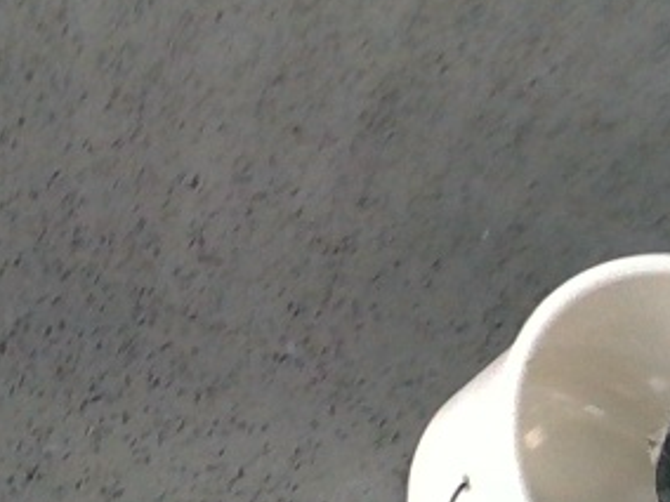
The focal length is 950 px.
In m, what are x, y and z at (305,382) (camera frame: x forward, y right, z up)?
(0.288, -0.010, -0.040)

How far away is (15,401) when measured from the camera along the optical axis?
0.265 m

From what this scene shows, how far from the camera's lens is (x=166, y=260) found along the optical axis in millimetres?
293

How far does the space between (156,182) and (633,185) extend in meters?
0.163

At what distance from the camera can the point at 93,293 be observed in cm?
28.3

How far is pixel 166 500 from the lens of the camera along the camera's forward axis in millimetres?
265

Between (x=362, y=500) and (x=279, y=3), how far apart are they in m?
0.175

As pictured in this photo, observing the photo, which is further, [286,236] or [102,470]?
[286,236]

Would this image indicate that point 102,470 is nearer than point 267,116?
Yes

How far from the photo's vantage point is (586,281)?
0.211 m

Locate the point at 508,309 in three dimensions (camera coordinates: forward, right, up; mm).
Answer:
(312, 54, -19)

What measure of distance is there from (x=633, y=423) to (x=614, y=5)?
16.1 centimetres

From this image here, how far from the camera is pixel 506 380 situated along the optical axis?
0.203 m

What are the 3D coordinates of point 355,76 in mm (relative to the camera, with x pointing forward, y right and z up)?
(334, 6, 61)

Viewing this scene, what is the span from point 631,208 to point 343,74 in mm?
107

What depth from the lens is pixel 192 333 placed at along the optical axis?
285 millimetres

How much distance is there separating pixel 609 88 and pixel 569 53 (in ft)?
0.062

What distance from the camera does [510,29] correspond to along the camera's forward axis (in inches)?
14.04

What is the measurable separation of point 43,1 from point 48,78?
0.033 m

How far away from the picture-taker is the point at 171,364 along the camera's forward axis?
0.920 ft
